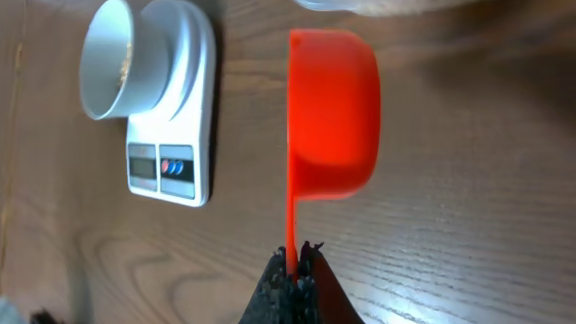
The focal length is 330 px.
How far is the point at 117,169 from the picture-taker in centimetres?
47.7

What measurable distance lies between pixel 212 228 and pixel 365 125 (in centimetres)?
26.9

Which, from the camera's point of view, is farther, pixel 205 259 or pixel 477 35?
pixel 205 259

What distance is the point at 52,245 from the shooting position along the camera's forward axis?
63.9 centimetres

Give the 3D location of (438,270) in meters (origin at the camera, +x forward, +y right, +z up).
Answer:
(0.200, 0.090, -0.065)

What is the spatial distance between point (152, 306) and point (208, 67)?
0.290 meters

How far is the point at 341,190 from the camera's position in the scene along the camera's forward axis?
0.100 metres

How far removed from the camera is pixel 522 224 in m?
0.175

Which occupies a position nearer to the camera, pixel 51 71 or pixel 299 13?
pixel 299 13

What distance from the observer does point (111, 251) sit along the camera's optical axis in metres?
0.477

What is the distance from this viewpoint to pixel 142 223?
0.424m

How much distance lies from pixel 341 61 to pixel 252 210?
220mm

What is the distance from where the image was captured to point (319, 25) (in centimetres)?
26.6

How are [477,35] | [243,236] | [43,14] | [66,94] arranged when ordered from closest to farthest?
[477,35] < [243,236] < [66,94] < [43,14]

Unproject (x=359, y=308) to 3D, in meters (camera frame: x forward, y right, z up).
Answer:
(0.230, 0.049, -0.101)

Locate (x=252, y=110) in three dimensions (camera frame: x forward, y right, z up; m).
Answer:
(0.308, -0.033, 0.048)

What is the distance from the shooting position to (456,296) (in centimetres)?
19.3

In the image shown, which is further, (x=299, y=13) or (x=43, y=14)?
(x=43, y=14)

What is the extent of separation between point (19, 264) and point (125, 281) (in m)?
0.539

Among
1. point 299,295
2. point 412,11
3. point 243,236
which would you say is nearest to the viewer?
point 299,295

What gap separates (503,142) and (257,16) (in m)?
0.233

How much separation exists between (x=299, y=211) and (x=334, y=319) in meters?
0.205

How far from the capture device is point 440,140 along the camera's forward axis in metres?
0.203
